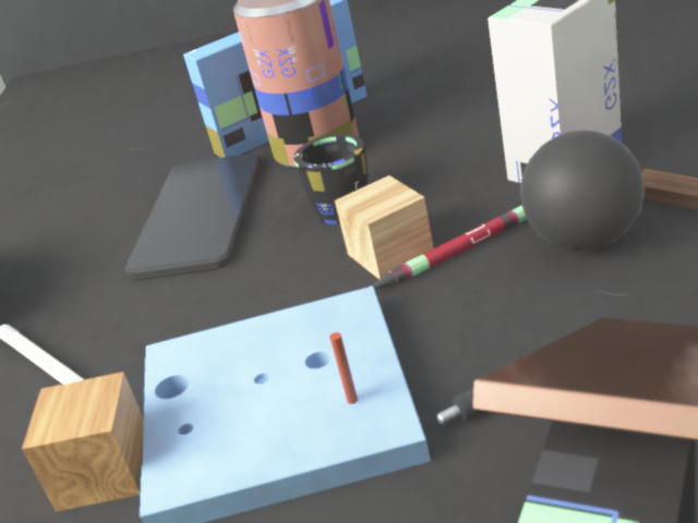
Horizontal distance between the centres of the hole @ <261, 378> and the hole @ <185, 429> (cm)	5
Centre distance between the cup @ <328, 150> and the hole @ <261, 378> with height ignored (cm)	18
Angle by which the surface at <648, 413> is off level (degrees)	58
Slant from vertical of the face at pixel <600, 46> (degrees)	0
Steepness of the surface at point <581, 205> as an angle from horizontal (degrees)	74
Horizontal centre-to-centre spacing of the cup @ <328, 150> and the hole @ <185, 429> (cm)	22
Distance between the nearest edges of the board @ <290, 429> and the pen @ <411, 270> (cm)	1
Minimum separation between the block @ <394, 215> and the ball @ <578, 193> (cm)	5
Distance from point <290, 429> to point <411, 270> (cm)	14
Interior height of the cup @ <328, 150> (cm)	4
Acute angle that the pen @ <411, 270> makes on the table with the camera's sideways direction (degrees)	29
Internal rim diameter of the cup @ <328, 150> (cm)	4
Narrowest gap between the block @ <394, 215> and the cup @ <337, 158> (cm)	3
